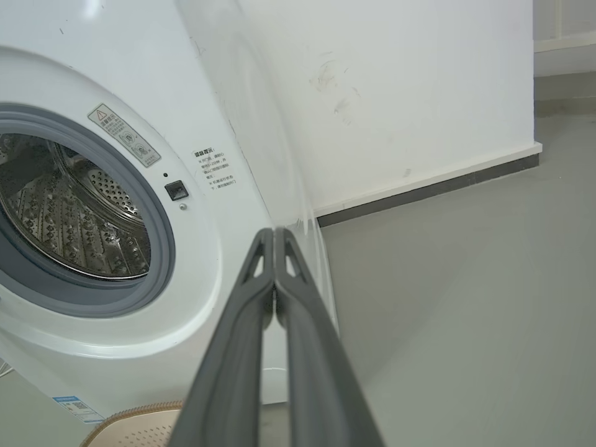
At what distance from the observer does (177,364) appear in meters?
0.52

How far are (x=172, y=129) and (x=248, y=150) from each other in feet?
0.28

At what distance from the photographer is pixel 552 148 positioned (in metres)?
1.04

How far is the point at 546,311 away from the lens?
0.61 metres

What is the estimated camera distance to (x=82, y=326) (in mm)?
498

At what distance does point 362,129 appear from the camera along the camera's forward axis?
36.59 inches

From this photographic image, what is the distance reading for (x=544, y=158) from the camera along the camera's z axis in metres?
1.00

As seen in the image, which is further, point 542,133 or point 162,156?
point 542,133

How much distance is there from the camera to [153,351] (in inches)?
19.79

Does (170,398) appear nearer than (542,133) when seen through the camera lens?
Yes

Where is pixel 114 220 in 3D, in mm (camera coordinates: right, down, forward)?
(-496, -8, 784)

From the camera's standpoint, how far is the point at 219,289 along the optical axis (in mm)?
422

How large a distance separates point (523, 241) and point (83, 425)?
1.16 metres

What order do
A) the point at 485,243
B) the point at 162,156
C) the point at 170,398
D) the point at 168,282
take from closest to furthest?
1. the point at 162,156
2. the point at 168,282
3. the point at 170,398
4. the point at 485,243

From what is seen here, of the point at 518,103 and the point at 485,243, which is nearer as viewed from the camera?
the point at 485,243

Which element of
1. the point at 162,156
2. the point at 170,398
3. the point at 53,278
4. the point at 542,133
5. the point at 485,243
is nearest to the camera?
the point at 162,156

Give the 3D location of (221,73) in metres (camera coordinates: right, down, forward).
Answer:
(-0.084, -0.164, 0.325)

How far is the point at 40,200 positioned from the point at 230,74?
0.61 m

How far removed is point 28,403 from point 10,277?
26.73 inches

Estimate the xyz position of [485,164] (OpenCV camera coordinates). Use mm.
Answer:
(567, -181, 972)

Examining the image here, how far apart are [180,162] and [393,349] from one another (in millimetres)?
555

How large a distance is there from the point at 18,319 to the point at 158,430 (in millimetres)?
320

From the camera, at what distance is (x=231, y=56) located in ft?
1.31
